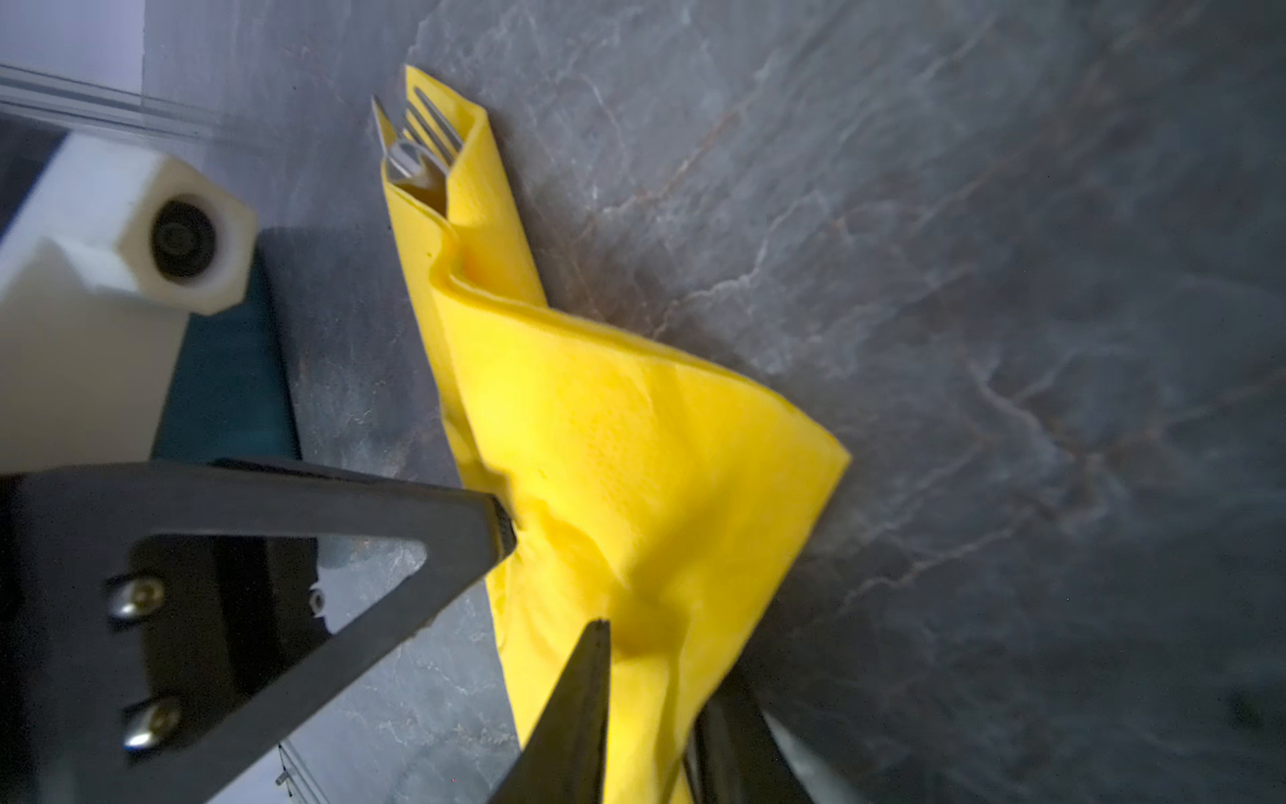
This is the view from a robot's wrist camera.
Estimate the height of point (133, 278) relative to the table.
Measured up from the table, point (133, 278) is at 66mm.
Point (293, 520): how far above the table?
Point (293, 520) is 53mm above the table.
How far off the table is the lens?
The lens's height over the table is 75mm.
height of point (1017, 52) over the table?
Point (1017, 52) is 0mm above the table.
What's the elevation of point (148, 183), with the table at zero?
Point (148, 183) is 61mm above the table.
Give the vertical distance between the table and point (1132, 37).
Measured up from the table, point (1132, 37) is at 0mm.
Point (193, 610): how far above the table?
Relative to the table, the height of point (193, 610) is 69mm.
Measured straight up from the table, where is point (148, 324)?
Relative to the table, the height of point (148, 324) is 64mm.
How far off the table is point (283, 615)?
Point (283, 615) is 53mm above the table.
